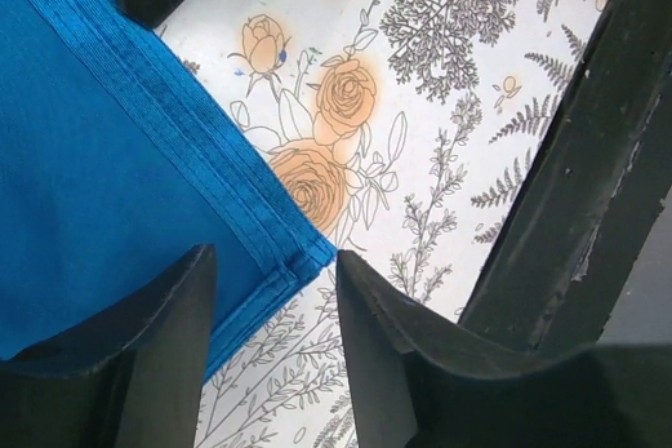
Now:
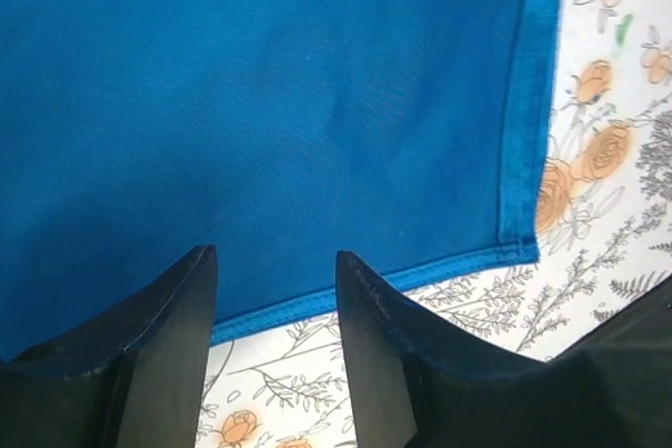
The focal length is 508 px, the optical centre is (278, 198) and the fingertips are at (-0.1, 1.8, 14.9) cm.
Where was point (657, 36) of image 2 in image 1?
out of view
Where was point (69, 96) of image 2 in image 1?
out of view
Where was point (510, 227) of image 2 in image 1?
[265, 252]
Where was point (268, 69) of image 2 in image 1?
out of view
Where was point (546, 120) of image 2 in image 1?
[225, 129]
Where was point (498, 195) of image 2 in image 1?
[229, 229]
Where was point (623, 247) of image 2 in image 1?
[455, 162]
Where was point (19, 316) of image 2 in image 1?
out of view
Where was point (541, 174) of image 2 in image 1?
[270, 176]
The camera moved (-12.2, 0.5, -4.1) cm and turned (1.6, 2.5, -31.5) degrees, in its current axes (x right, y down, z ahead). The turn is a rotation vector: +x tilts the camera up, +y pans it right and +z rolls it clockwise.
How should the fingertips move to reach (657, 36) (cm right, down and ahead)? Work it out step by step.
Match in image 1: out of view, so can't triangulate
Estimated depth ≈ 21.9 cm
Right of the camera ≈ 16.6 cm
Down from the camera ≈ -7.1 cm
Offset = (right, down, depth) − fingertips = (16.6, -7.1, 21.9) − (-0.1, 1.8, 14.9) = (16.7, -8.9, 7.0) cm
Between the fingers? no
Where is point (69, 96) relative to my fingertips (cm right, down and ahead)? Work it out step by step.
Match in image 1: out of view, so can't triangulate
Estimated depth ≈ 15.0 cm
Right of the camera = (x − centre x) × depth ÷ focal length = (69 − 278) × 15.0 ÷ 508 = -6.2 cm
Down from the camera = (y − centre y) × depth ÷ focal length = (96 − 198) × 15.0 ÷ 508 = -3.0 cm
Offset = (right, down, depth) − fingertips = (-6.2, -3.0, 15.0) − (-0.1, 1.8, 14.9) = (-6.1, -4.8, 0.1) cm
Between the fingers? no
